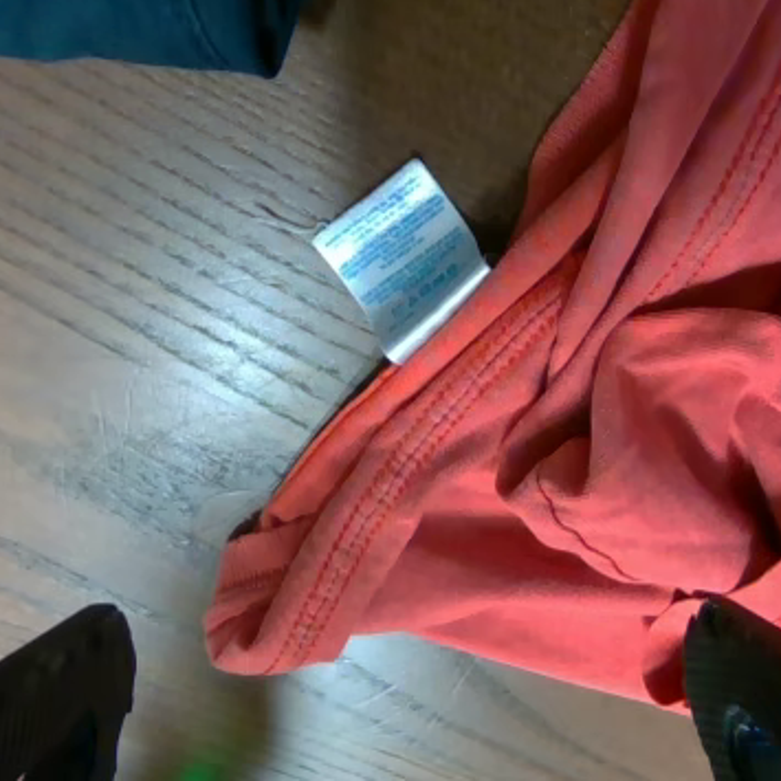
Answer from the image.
Suppose you stand behind the camera facing the same way. Which shoulder, left or right, is the dark blue garment near (196,29) farther from? Answer: right
If someone blew on the dark blue garment near (196,29) from the side facing away from the middle of the photo, which way would it drift in the image, right or left? Answer: right
